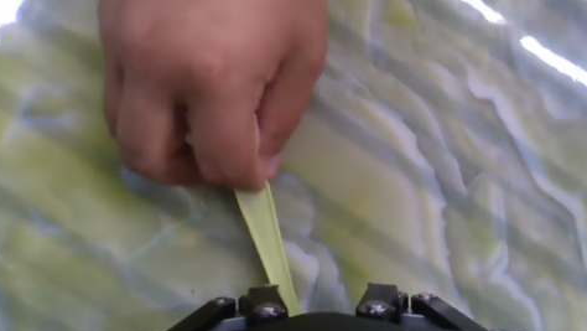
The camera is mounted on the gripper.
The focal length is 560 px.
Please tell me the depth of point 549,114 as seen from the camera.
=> 28.8 centimeters
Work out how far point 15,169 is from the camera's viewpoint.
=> 28.1 centimeters
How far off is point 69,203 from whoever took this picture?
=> 28.1 centimeters
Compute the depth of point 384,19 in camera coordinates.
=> 28.7 centimeters
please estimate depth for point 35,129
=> 28.1 centimeters
